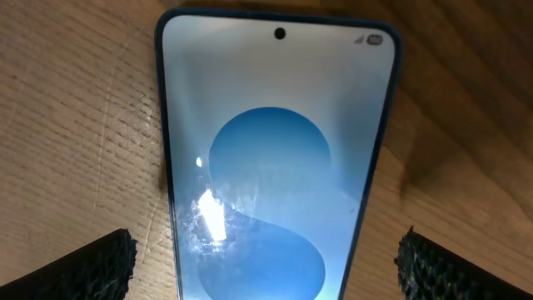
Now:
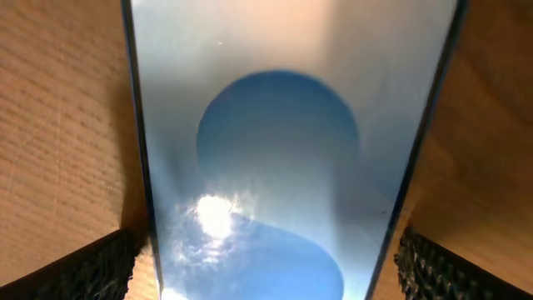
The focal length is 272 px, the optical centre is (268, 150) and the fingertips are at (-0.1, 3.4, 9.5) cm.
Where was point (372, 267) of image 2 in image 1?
[346, 254]
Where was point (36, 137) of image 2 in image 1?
[83, 155]
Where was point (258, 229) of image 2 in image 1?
[257, 224]
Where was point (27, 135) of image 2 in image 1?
[76, 153]
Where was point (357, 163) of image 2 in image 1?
[331, 174]
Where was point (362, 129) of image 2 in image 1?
[333, 147]
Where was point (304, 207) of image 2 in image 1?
[290, 207]
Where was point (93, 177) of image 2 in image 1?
[126, 185]
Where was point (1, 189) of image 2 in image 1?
[52, 196]
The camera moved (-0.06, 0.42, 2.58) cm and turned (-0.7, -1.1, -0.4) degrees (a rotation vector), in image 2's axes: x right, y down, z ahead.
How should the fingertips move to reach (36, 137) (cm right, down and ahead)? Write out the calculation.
Same point in image 1: (83, 155)
Lens distortion: small
Without the rotation = (83, 155) rotated by (0.7, 1.1, 0.4) degrees = (91, 150)
Shift in x = 91 - 36 = 55 px
Pixels from centre = 91 - 268 = -177 px
Depth = (focal length × move right - pixels from centre × move ahead) / shift = (272 × (-0.06) - (-177) × 2.58) / 55 = (-16.32 - (-456.66)) / 55 = 440.34 / 55 = 8.0 cm
Right of the camera ≈ -7.0 cm
Down from the camera ≈ -0.4 cm
From the fingertips = (right, down, depth) - fingertips = (-7.0, -0.4, 8.0) - (-0.1, 3.4, 9.5) = (-6.9, -3.8, -1.5) cm
Is that point where the fingertips would close? no
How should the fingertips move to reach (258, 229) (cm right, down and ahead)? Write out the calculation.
Same point in image 1: (257, 224)
Lens distortion: small
Without the rotation = (257, 224) rotated by (0.7, 1.1, 0.4) degrees = (262, 220)
Shift in y = 220 - 229 = -9 px, too small to triangulate
Depth ≈ 8.6 cm
Right of the camera = (x - centre x) × depth / focal length = (258 - 268) × 8.6 / 272 = -0.3 cm
Down from the camera = (y - centre y) × depth / focal length = (229 - 150) × 8.6 / 272 = 2.5 cm
From the fingertips = (right, down, depth) - fingertips = (-0.3, 2.5, 8.6) - (-0.1, 3.4, 9.5) = (-0.2, -0.9, -0.9) cm
Is that point where the fingertips would close? maybe
